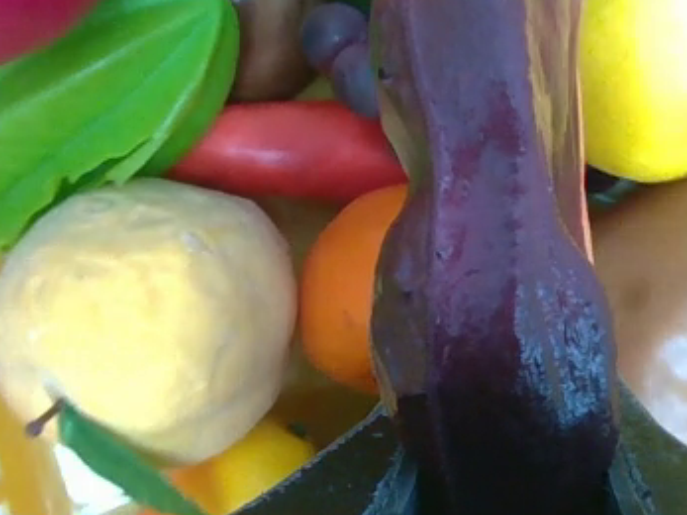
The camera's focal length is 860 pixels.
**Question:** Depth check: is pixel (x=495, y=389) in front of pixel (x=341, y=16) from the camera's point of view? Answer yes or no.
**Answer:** Yes

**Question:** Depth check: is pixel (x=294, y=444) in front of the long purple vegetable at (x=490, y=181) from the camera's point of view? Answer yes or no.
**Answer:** No

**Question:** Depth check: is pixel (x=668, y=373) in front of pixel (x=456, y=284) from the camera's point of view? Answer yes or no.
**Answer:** No

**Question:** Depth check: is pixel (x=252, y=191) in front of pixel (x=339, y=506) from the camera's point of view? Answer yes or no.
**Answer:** No

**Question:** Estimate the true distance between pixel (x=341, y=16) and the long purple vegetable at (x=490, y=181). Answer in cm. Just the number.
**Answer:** 16.5

